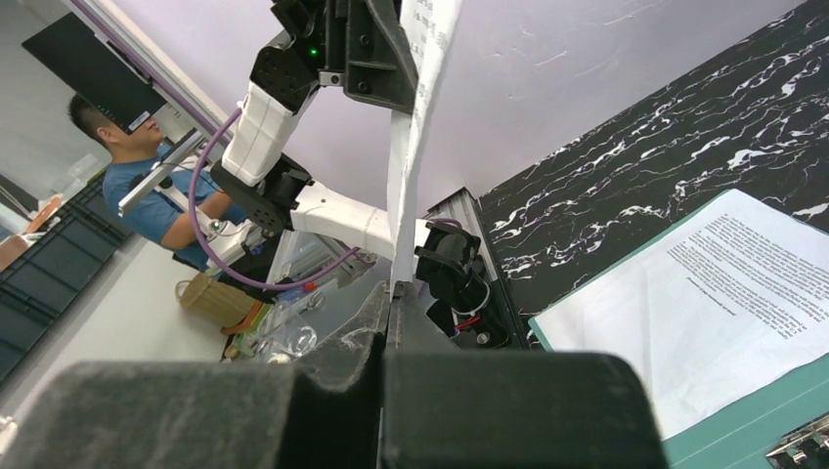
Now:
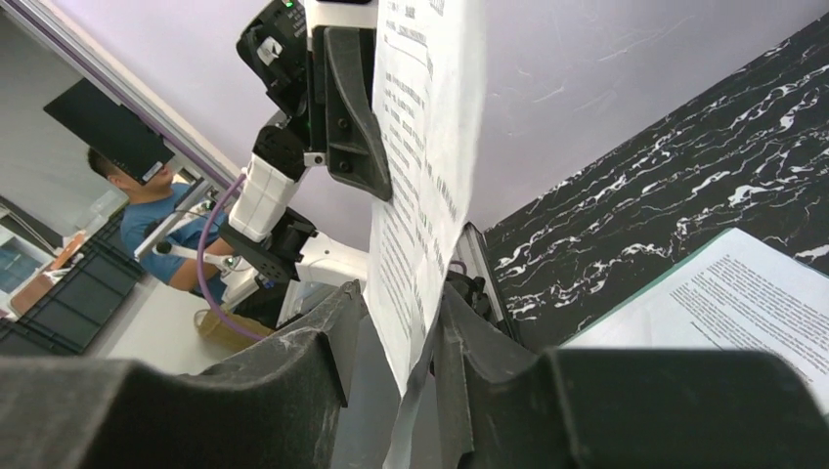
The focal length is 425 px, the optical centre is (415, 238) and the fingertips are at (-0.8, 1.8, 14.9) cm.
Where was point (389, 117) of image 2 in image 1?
[421, 27]
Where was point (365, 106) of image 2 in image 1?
[392, 19]
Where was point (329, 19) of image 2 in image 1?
out of view
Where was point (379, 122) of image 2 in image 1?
[408, 35]
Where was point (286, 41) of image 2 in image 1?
out of view
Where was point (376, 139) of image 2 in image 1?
[406, 52]
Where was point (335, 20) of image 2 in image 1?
out of view
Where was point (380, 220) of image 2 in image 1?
[403, 141]
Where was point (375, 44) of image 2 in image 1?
out of view
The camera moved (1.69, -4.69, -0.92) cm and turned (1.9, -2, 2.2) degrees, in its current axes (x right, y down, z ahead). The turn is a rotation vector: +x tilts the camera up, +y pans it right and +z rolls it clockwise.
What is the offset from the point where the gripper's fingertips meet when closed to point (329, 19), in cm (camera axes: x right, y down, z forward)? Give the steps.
In image 1: out of view, so can't triangulate
Depth by eye ≈ 28.1 cm
Right of the camera ≈ -5.7 cm
Down from the camera ≈ -14.7 cm
From the fingertips = (right, down, depth) - fingertips = (-5.7, -14.7, 28.1) - (-0.8, 1.8, 14.9) = (-4.9, -16.5, 13.2) cm
Is that point where the fingertips would close? no
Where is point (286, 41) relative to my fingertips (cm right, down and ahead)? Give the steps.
In image 1: out of view, so can't triangulate
Depth by eye ≈ 33.2 cm
Right of the camera ≈ -10.1 cm
Down from the camera ≈ -15.6 cm
From the fingertips = (right, down, depth) - fingertips = (-10.1, -15.6, 33.2) - (-0.8, 1.8, 14.9) = (-9.3, -17.4, 18.3) cm
Is that point where the fingertips would close? no
